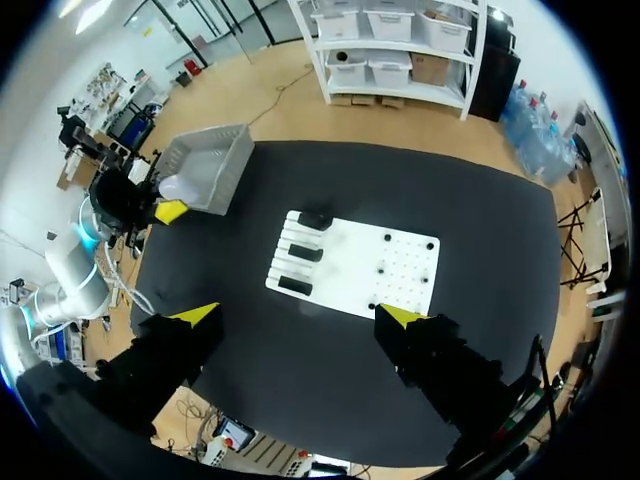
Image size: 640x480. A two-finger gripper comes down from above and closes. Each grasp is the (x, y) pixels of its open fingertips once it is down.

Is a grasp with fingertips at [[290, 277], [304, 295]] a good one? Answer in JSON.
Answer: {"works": false, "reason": "too_narrow"}

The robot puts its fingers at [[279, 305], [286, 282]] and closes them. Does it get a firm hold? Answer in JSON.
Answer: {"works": false, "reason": "finger_hits_object"}

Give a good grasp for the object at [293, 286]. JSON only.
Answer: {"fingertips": [[293, 297], [300, 275]]}

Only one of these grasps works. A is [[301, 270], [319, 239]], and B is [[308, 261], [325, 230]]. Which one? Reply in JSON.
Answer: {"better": "A", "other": "blocked"}

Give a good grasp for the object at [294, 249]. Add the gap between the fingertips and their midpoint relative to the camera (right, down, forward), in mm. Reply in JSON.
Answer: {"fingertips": [[305, 266], [311, 243]], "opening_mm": 41, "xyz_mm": [2, 38, 376]}

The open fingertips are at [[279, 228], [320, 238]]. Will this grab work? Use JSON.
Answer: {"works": false, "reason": "slips"}

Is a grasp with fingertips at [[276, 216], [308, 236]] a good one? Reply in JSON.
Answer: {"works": false, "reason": "slips"}

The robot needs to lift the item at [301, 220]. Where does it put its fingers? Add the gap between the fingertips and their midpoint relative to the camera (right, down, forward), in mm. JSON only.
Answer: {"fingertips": [[313, 236], [322, 213]], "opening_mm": 48, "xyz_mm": [20, -16, 393]}

